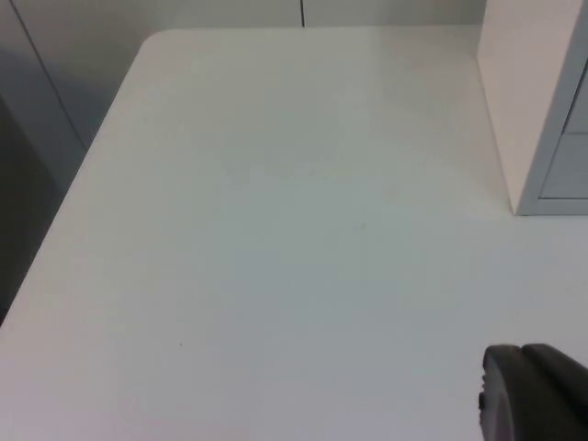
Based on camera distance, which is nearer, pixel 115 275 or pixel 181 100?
pixel 115 275

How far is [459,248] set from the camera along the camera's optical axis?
490mm

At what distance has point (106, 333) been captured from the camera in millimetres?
453

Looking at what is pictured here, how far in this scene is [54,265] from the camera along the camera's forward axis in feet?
1.654

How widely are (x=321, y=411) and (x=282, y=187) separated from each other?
22.9 centimetres

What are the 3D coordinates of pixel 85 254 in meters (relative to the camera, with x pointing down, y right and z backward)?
(0.021, -0.190, -0.510)

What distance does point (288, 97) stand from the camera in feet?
2.120

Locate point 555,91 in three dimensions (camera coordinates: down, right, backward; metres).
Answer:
(-0.099, 0.183, -0.404)

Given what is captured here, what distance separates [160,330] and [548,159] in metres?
0.339

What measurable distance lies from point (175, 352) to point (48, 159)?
65.1 centimetres

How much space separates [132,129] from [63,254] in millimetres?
179

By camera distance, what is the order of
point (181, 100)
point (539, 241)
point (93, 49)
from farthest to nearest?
point (93, 49) → point (181, 100) → point (539, 241)

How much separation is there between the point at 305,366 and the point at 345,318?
52mm

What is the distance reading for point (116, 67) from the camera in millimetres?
805

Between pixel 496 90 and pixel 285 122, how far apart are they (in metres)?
0.220

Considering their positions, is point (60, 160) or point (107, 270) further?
point (60, 160)

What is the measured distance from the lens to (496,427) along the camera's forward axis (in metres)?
0.111

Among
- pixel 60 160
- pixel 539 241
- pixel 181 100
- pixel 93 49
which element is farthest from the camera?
pixel 60 160

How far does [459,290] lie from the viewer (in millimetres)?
461

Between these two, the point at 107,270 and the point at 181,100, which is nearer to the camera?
the point at 107,270

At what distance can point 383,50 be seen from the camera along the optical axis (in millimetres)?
695

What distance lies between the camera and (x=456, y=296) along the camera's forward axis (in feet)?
1.503

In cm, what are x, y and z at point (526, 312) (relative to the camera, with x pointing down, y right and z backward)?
(6.4, 18.0, -44.5)
